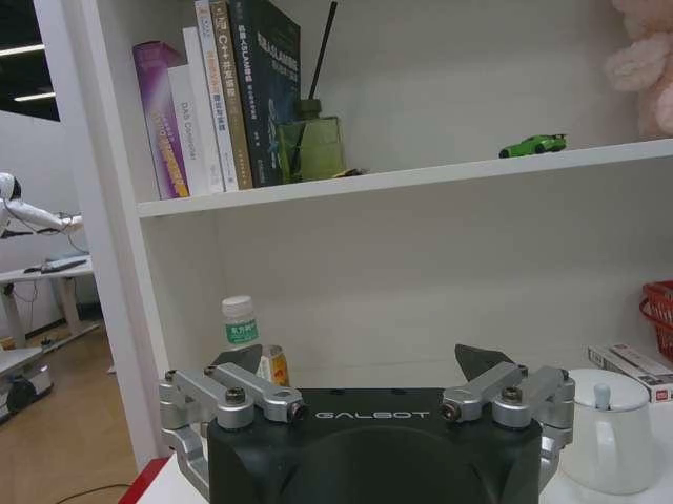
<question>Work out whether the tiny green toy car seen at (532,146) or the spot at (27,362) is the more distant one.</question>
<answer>The spot at (27,362)</answer>
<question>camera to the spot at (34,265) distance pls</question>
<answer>393.0 centimeters</answer>
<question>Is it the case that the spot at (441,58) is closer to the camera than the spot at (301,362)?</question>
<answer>Yes</answer>
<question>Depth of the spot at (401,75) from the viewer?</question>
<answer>67.9 centimeters</answer>
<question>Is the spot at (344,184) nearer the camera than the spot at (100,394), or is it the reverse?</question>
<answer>The spot at (344,184)</answer>
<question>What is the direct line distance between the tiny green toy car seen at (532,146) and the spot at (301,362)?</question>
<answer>53.8 centimeters</answer>
